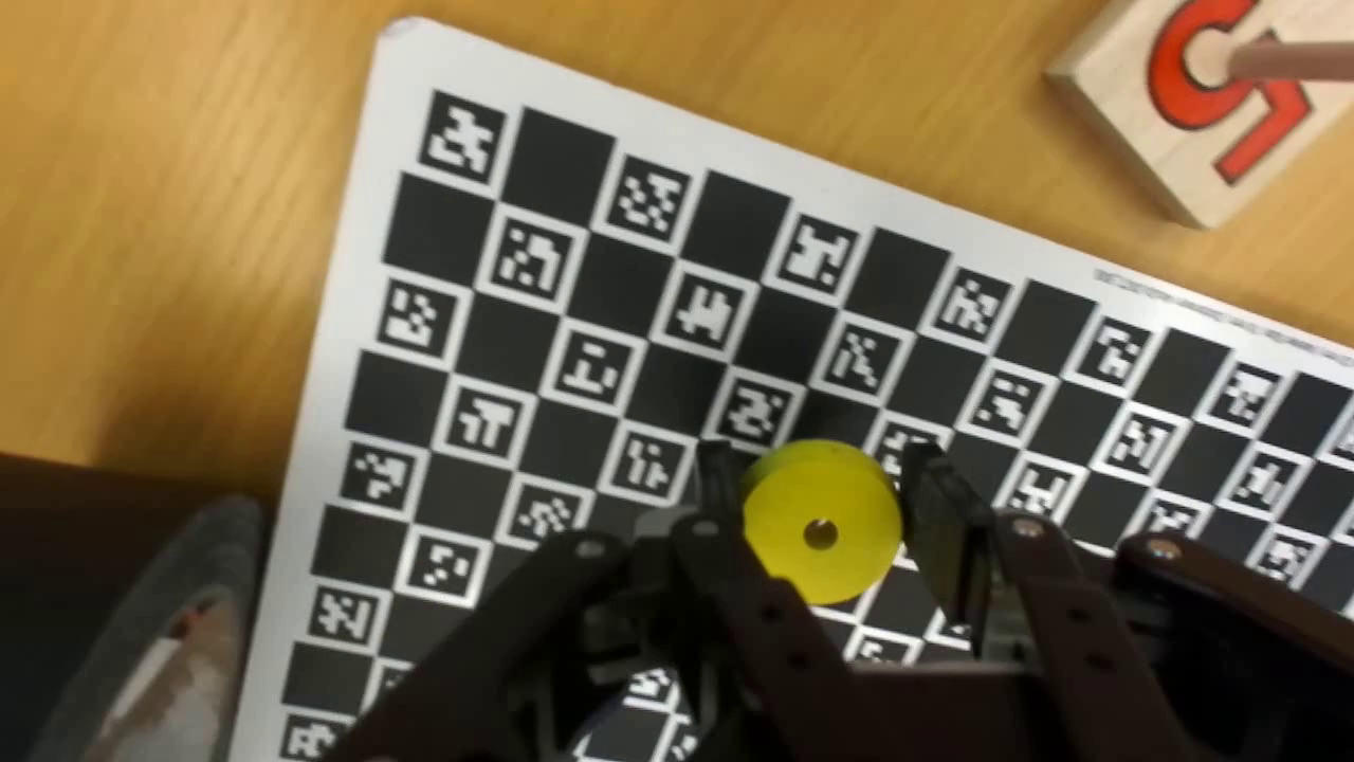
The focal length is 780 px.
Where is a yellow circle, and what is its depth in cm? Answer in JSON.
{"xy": [820, 504], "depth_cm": 15.9}
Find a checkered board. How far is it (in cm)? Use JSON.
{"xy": [627, 284], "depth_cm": 17.2}
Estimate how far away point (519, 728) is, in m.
0.09
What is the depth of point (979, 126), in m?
0.17
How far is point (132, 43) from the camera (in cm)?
15.4
